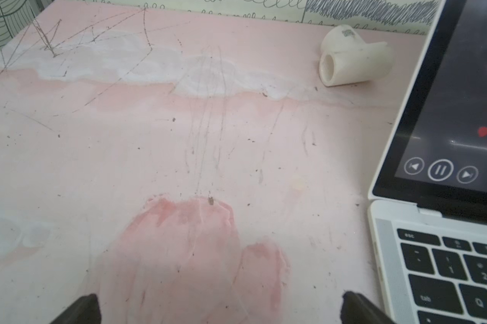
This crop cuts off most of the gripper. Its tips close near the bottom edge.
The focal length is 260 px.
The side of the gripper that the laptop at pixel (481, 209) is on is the right.
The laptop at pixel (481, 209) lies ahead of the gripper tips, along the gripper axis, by 8.5 centimetres.
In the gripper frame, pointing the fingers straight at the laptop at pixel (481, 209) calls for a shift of 18.3 centimetres to the right and 2.0 centimetres down.
